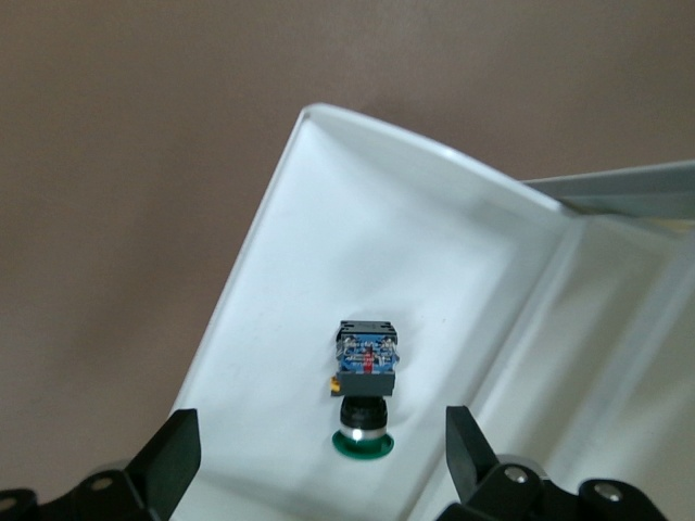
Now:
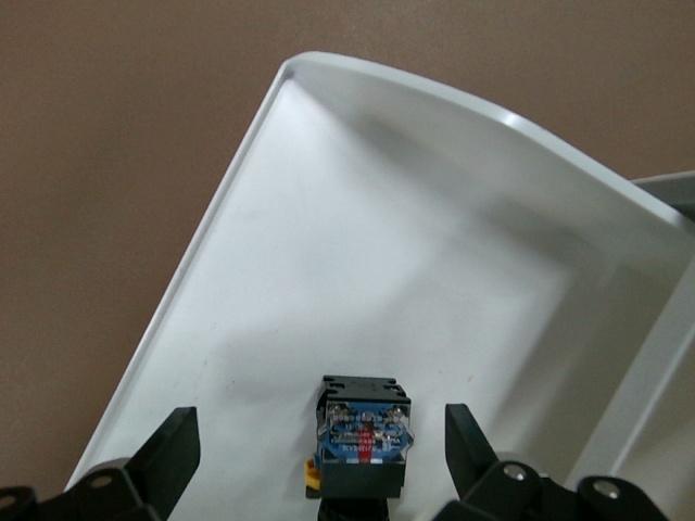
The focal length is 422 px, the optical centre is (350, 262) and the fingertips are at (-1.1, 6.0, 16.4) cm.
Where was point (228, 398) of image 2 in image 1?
[278, 336]
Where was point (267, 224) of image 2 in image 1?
[297, 219]
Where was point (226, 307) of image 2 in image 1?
[272, 277]
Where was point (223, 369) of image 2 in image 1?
[273, 318]
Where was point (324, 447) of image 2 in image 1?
[341, 364]
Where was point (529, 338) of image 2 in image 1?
[486, 291]
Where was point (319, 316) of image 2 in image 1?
[336, 280]
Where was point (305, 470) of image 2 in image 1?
[330, 381]
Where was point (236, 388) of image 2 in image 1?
[282, 329]
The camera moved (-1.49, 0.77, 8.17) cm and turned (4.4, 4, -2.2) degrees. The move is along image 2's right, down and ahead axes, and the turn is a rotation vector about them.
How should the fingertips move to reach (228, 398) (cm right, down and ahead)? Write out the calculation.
Match in image 1: (278, 336)
Lens distortion: small
Without the rotation = (278, 336) rotated by (-4.4, -4, 2.2) degrees = (242, 368)
Parallax in y = 368 - 398 = -30 px
Pixels from centre = 368 - 262 = 106 px
Depth = (focal length * move down - pixels from centre * move ahead) / parallax = (422 * 0.77 - 106 * 8.17) / (-30) = (324.94 - 866.02) / (-30) = -541.08 / (-30) = 18.0 cm
Right of the camera = (x - centre x) * depth / focal length = (228 - 350) * 18.0 / 422 = -5.2 cm
Down from the camera = (y - centre y) * depth / focal length = (398 - 262) * 18.0 / 422 = 5.8 cm
Offset = (right, down, depth) - fingertips = (-5.2, 5.8, 18.0) - (-1.1, 6.0, 16.4) = (-4.1, -0.2, 1.6) cm
Would closing now pinch that exact spot? no
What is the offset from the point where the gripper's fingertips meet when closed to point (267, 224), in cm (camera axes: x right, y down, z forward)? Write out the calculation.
Match in image 1: (297, 219)
Lens distortion: small
Without the rotation = (297, 219) rotated by (-4.4, -4, 2.2) degrees = (268, 249)
Parallax in y = 249 - 224 = 25 px
Pixels from centre = 249 - 262 = -13 px
Depth = (focal length * move down - pixels from centre * move ahead) / parallax = (422 * 0.77 - (-13) * 8.17) / 25 = (324.94 - (-106.21)) / 25 = 431.15 / 25 = 17.2 cm
Right of the camera = (x - centre x) * depth / focal length = (267 - 350) * 17.2 / 422 = -3.4 cm
Down from the camera = (y - centre y) * depth / focal length = (224 - 262) * 17.2 / 422 = -1.5 cm
Offset = (right, down, depth) - fingertips = (-3.4, -1.5, 17.2) - (-1.1, 6.0, 16.4) = (-2.3, -7.5, 0.8) cm
Would closing now pinch that exact spot? no
